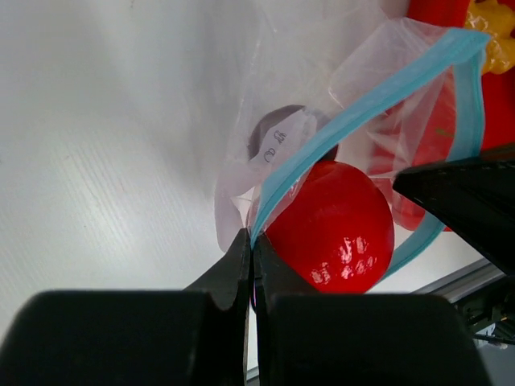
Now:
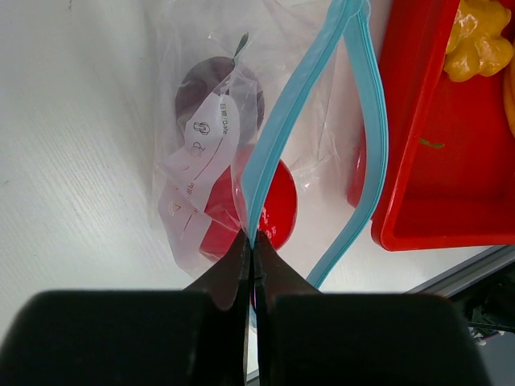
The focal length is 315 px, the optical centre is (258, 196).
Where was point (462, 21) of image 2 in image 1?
[473, 22]
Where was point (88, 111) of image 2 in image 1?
[142, 97]
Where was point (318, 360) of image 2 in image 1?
on the gripper
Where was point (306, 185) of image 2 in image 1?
hidden
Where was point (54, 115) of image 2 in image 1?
[113, 99]
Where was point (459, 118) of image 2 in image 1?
hidden
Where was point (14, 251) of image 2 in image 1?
[70, 221]
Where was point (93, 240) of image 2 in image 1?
[138, 214]
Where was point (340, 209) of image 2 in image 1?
hidden
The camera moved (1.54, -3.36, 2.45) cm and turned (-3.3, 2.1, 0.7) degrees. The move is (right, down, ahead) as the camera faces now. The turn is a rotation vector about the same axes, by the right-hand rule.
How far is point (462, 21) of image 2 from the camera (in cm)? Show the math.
Same point in image 1: (473, 22)
Lens distortion: small
Without the rotation = (473, 22) rotated by (3.3, -2.1, -0.7) degrees = (461, 0)
Parallax in y = 0 - 21 = -21 px
Pixels from centre = 0 - 196 = -196 px
Depth = (focal length * move down - pixels from centre * move ahead) / parallax = (315 * (-3.36) - (-196) * 2.45) / (-21) = (-1058.4 - (-480.2)) / (-21) = -578.2 / (-21) = 27.5 cm
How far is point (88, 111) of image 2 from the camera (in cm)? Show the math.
Same point in image 1: (142, 97)
Lens distortion: small
Without the rotation = (142, 97) rotated by (3.3, -2.1, -0.7) degrees = (125, 77)
Parallax in x = 125 - 88 = 37 px
Pixels from centre = 125 - 258 = -133 px
Depth = (focal length * move right - pixels from centre * move ahead) / parallax = (315 * 1.54 - (-133) * 2.45) / 37 = (485.1 - (-325.85)) / 37 = 810.95 / 37 = 21.9 cm
